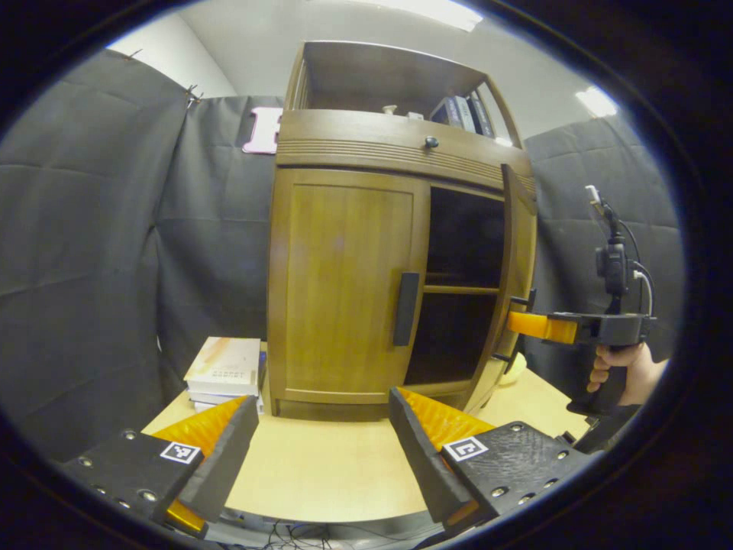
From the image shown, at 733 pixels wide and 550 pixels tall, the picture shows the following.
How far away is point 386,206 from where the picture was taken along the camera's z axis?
1.420ft

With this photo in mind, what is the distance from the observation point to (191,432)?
0.224 ft

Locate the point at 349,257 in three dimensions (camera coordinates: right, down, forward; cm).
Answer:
(-3.0, -3.7, 43.7)

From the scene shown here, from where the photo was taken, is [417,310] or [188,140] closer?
[417,310]

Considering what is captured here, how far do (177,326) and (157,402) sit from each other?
0.417m

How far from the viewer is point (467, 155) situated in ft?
1.448

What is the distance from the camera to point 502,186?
18.23 inches

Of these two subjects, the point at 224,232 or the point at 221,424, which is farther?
the point at 224,232

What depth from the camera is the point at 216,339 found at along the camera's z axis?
0.657m

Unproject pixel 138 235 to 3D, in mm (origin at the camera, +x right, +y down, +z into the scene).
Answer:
(-786, -168, 567)

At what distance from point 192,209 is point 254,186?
0.909 feet

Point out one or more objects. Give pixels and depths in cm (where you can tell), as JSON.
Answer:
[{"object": "dark vertical handle", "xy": [406, 308], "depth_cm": 43.9}, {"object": "top shelf", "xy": [402, 84]}, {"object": "table", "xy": [327, 473]}, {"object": "wooden shoe cabinet", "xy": [358, 145], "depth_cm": 40.5}]

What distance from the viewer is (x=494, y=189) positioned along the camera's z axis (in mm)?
465

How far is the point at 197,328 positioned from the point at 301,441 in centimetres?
71.5

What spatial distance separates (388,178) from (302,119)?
0.218m

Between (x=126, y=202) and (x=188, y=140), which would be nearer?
(x=126, y=202)

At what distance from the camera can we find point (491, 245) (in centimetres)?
69.5

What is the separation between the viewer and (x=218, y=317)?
83.9 cm
